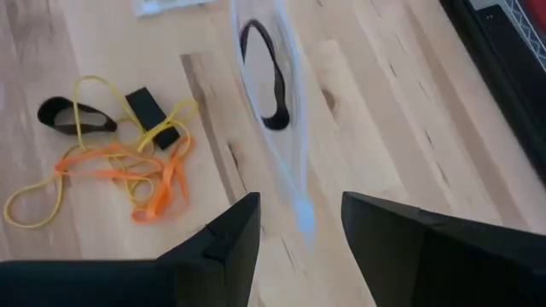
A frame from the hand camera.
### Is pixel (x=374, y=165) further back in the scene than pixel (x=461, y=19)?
No.

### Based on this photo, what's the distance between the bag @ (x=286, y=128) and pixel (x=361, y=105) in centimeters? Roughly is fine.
9 centimetres.

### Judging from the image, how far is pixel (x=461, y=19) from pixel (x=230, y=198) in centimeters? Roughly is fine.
38 centimetres.

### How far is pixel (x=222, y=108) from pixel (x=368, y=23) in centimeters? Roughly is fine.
22 centimetres.

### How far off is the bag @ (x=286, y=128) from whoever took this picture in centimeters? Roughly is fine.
28 centimetres.

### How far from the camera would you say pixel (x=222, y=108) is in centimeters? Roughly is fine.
27 centimetres.

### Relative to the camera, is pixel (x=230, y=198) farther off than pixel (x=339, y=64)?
No.

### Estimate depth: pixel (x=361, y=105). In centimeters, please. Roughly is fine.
31 centimetres.

